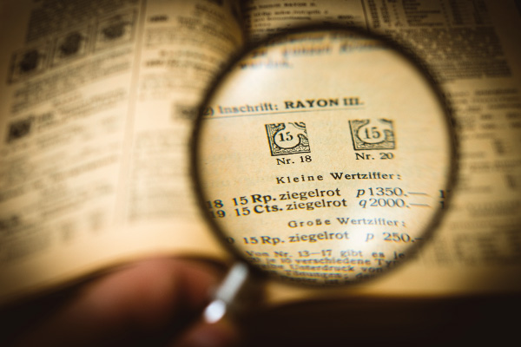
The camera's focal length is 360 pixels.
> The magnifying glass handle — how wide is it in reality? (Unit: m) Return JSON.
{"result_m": 0.009}
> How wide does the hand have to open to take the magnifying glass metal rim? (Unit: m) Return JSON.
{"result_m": 0.075}
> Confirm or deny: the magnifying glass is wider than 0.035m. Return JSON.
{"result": true}
